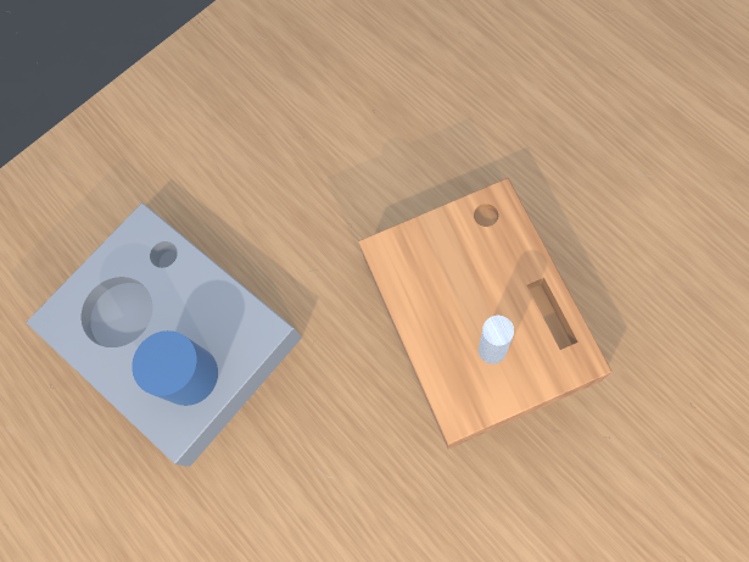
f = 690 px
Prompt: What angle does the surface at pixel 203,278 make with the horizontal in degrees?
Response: 0°

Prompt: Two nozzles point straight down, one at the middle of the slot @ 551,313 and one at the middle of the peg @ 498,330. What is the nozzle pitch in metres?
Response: 0.03 meters

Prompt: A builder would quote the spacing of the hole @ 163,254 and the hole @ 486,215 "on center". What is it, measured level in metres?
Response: 0.14 meters

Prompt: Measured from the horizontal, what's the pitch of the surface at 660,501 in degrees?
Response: 0°

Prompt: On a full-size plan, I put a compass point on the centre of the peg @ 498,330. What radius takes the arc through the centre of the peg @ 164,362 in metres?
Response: 0.13 meters

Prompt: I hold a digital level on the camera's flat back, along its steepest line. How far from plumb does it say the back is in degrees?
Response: 71°

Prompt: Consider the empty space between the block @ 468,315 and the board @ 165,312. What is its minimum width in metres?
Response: 0.04 meters

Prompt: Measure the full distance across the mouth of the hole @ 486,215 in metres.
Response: 0.01 meters

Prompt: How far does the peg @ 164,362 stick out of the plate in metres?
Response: 0.03 meters

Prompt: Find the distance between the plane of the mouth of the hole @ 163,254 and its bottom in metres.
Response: 0.01 meters

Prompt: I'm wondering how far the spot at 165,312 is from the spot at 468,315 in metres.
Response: 0.13 meters

